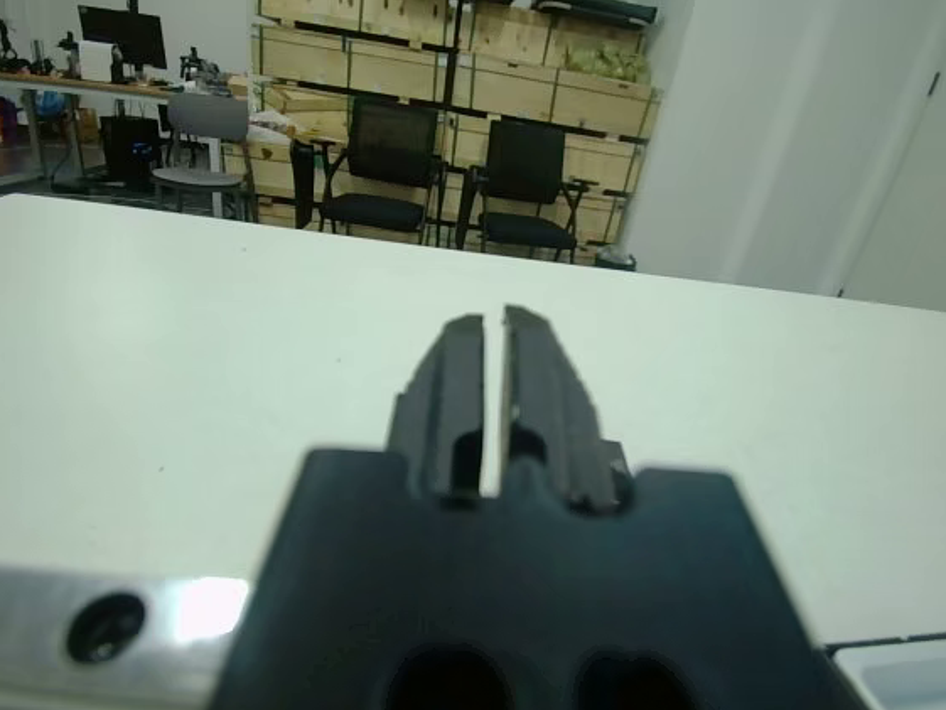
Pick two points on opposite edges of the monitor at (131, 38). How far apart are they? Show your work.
True span ≈ 46.0 cm
Endpoints: (84, 32), (162, 42)
Span in the image = √((162 − 84)² + (42 − 32)²) = 79 px
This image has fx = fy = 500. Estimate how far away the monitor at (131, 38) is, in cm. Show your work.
Depth = focal length × true span ÷ span in the image = 500 × 46.0 ÷ 79 = 291.1 cm
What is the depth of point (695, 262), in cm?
291.5
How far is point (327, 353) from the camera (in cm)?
33.9
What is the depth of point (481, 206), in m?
2.696
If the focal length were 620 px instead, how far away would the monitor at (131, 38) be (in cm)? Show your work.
Depth = focal length × true span ÷ span in the image = 620 × 46.0 ÷ 79 = 361.0 cm
